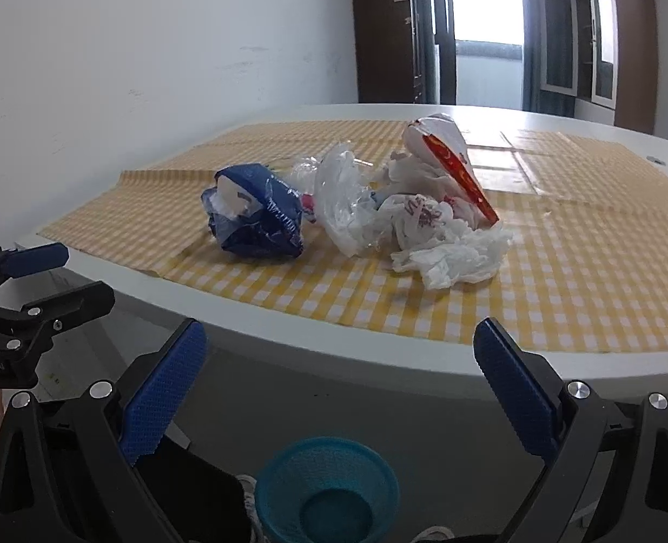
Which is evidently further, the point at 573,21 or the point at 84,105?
the point at 573,21

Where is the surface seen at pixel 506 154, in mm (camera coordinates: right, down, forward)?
(329, -214, 541)

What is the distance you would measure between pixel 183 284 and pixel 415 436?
82.4cm

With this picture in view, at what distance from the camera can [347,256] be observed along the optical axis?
294 millimetres

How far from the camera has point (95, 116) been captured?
1.882 ft

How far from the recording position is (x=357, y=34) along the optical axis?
204.8 cm

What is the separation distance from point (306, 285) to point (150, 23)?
0.893m

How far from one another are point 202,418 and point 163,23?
1.203 metres

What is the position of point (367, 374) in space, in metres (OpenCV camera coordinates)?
(0.021, 0.068, 0.210)

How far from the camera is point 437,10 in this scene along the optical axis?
249.8cm

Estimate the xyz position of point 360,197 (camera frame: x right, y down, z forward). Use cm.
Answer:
(2.3, -6.5, 28.9)

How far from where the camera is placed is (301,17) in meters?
1.320

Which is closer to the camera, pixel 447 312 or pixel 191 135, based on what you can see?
pixel 447 312

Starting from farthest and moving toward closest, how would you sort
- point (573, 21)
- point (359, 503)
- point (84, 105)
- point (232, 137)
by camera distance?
1. point (573, 21)
2. point (232, 137)
3. point (359, 503)
4. point (84, 105)

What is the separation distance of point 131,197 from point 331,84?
1738 millimetres

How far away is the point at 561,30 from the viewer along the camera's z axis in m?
1.907

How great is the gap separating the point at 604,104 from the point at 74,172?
3022 mm

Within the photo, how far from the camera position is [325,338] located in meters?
0.224

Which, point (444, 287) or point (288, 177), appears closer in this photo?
point (444, 287)

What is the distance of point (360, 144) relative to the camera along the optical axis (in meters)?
0.636

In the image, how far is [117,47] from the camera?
0.554 meters

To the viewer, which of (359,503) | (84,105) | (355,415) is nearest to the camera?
(84,105)

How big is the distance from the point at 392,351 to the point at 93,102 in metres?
0.823
